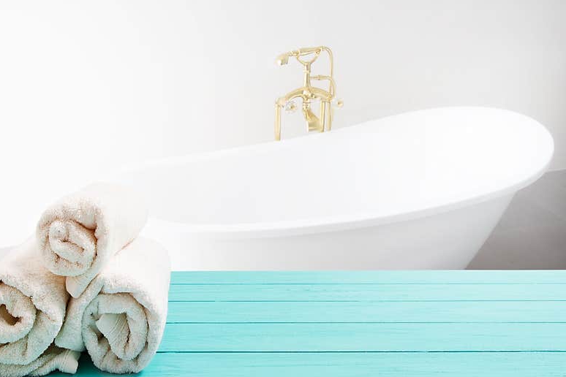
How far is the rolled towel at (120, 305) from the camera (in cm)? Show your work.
Endpoints: (148, 238), (99, 369)
Real size ≈ 15.7 cm
Size in pixels = √((148 − 99)² + (369 − 238)²) = 140 px
Focal length ≈ 650 px
Distance = focal length × real size ÷ size in pixels = 650 × 15.7 ÷ 140 = 72.9 cm
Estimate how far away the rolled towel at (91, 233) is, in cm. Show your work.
Endpoints: (131, 186), (49, 270)
Real size ≈ 12.8 cm
Size in pixels = √((131 − 49)² + (270 − 186)²) = 117 px
Distance = focal length × real size ÷ size in pixels = 650 × 12.8 ÷ 117 = 71.1 cm
